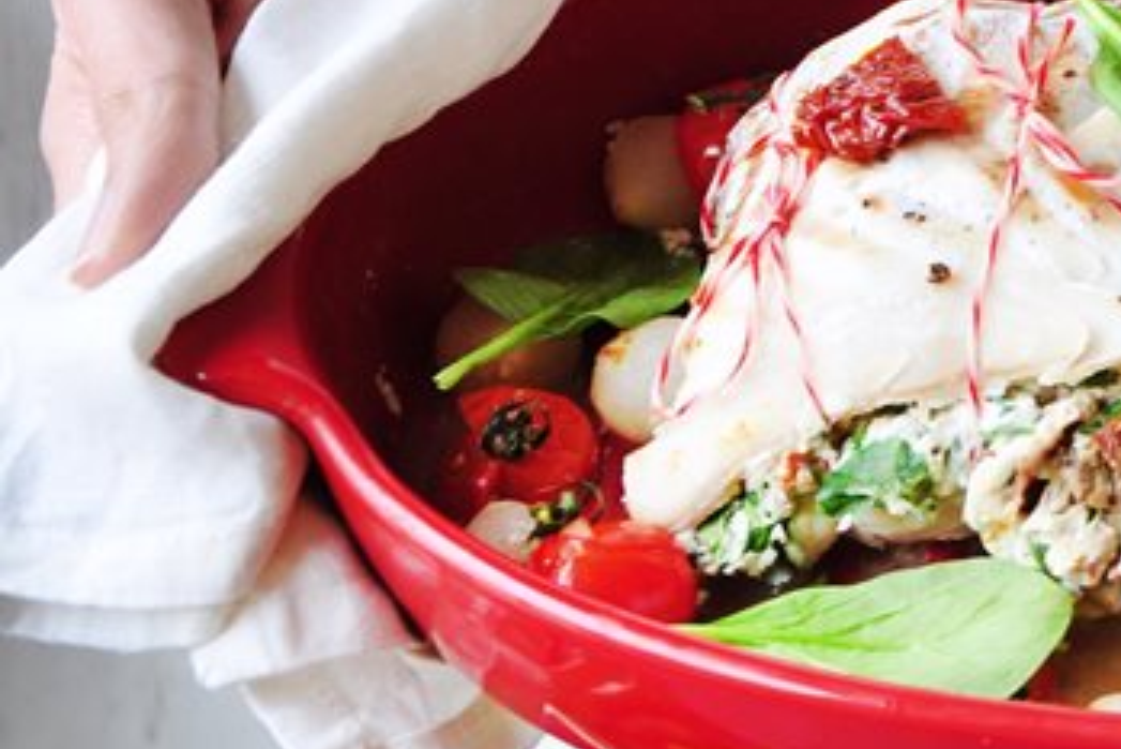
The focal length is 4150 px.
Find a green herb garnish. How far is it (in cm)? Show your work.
Position in the image: (917, 625)
Edge pixels: (682, 628), (1071, 618)
Span in pixels = √((1071 - 682)² + (628 - 618)²) = 389 px
True span ≈ 6.8 cm
Distance from the camera = focal length × true span / span in pixels = 4150 × 6.8 / 389 = 72.5 cm
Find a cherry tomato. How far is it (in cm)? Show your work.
Position in the image: (621, 567)
Edge pixels: (534, 548), (698, 586)
Span in pixels = √((698 - 534)² + (586 - 548)²) = 168 px
True span ≈ 3.1 cm
Distance from the camera = focal length × true span / span in pixels = 4150 × 3.1 / 168 = 76.6 cm
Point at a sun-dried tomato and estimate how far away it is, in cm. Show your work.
Position in the image: (875, 107)
Edge pixels: (791, 126), (942, 91)
Span in pixels = √((942 - 791)² + (126 - 91)²) = 155 px
True span ≈ 3.0 cm
Distance from the camera = focal length × true span / span in pixels = 4150 × 3.0 / 155 = 80.3 cm
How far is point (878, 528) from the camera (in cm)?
76.7
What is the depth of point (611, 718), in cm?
70.5
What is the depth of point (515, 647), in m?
0.707
